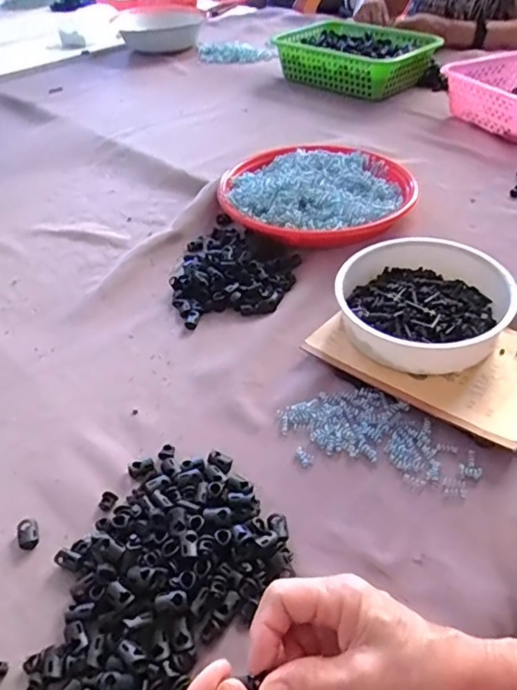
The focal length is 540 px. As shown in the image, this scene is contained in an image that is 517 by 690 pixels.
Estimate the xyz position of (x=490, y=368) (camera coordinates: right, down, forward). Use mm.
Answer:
(214, 21, 498)

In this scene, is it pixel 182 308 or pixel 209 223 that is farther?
pixel 209 223

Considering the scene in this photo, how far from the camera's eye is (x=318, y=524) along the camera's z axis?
398 mm

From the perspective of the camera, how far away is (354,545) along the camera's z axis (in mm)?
386

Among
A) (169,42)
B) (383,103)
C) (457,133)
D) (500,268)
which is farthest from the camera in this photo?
(169,42)

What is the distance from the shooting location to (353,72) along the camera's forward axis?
984 mm

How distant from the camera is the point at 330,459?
0.438m

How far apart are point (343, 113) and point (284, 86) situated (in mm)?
173

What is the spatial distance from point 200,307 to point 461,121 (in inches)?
24.84

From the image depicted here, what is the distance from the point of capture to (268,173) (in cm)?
71.8

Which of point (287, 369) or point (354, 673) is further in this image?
point (287, 369)

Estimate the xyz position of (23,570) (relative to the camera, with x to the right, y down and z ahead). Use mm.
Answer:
(-166, 160, 381)

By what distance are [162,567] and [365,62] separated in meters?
0.912

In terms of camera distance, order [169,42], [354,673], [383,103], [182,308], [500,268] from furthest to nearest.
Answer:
[169,42] > [383,103] > [182,308] > [500,268] > [354,673]

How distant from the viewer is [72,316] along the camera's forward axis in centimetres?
58.9

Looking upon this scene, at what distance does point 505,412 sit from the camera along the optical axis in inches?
18.01

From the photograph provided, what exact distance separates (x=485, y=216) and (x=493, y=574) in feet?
1.542

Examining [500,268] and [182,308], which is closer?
[500,268]

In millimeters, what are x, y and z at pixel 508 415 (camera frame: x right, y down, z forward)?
(211, 59, 455)

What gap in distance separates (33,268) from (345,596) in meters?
0.548

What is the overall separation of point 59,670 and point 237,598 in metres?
0.114

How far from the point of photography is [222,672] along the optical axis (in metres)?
0.284

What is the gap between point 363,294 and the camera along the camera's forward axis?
0.562 m
